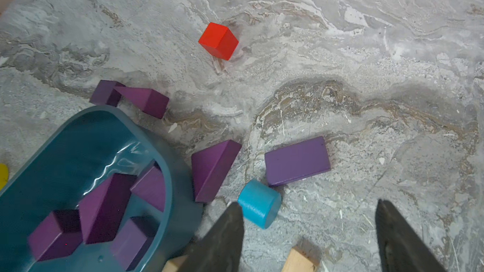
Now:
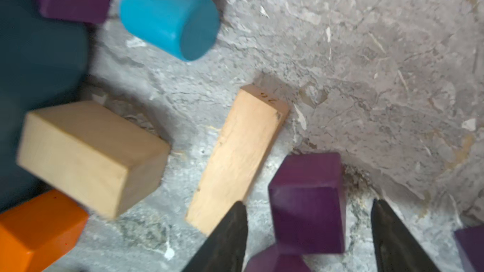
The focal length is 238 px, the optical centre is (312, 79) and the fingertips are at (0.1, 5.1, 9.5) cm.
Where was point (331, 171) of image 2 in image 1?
out of view
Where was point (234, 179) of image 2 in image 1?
out of view
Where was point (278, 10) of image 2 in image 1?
[313, 198]
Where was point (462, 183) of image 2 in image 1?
out of view
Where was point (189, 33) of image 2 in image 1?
[270, 213]
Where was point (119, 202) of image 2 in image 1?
out of view
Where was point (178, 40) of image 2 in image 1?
[265, 218]
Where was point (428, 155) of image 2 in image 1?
out of view
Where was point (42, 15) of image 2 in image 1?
[195, 200]
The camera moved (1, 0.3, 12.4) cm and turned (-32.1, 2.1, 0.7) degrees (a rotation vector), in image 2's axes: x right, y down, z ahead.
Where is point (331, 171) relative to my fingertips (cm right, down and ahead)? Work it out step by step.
In image 1: out of view, so can't triangulate
Depth ≈ 10.4 cm
Right of the camera ≈ 0.9 cm
Down from the camera ≈ 3.8 cm
From the fingertips = (right, down, depth) - fingertips = (0.9, 3.8, 10.4) - (0.1, 5.1, 9.5) = (0.8, -1.3, 0.9) cm
Between the fingers? maybe
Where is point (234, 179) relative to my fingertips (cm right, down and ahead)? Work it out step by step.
In image 1: out of view, so can't triangulate
Depth ≈ 11.7 cm
Right of the camera ≈ -3.8 cm
Down from the camera ≈ 4.6 cm
From the fingertips = (right, down, depth) - fingertips = (-3.8, 4.6, 11.7) - (0.1, 5.1, 9.5) = (-3.9, -0.5, 2.2) cm
Between the fingers? no
